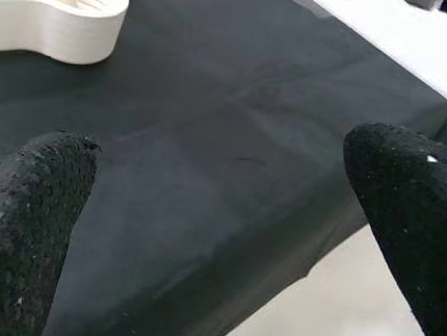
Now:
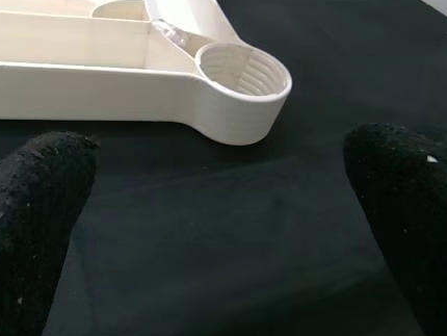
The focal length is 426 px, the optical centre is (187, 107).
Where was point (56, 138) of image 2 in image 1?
on the gripper
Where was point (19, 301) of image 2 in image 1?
on the gripper
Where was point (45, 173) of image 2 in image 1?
on the gripper
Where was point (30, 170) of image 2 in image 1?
on the gripper
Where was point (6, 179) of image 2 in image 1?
on the gripper
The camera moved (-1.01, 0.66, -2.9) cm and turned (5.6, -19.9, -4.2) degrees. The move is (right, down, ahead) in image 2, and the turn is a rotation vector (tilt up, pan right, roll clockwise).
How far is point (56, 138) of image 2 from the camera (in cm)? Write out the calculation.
Same point in image 1: it moves with the camera, so can't triangulate
Depth ≈ 8.8 cm
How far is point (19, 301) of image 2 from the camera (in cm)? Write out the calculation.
Same point in image 1: it moves with the camera, so can't triangulate
Depth ≈ 6.4 cm
